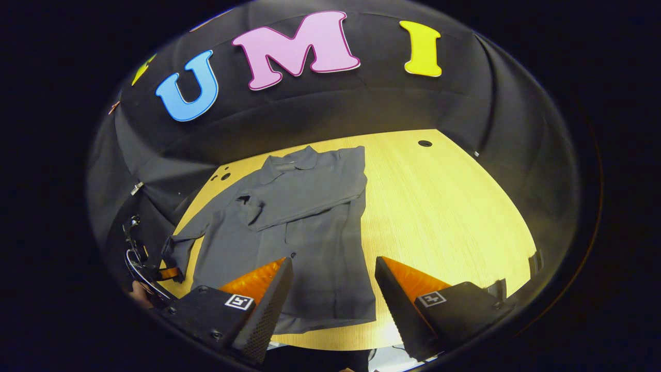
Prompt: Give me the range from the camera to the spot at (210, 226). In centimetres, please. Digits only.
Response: 38.7

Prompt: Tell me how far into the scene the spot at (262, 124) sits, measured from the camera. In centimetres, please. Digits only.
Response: 55.3

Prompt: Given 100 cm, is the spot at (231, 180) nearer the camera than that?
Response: Yes.

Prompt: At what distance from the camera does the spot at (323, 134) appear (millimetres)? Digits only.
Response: 637

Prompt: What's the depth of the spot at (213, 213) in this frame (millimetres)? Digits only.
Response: 451

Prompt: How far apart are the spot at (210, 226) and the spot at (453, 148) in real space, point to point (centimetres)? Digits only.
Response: 88.2

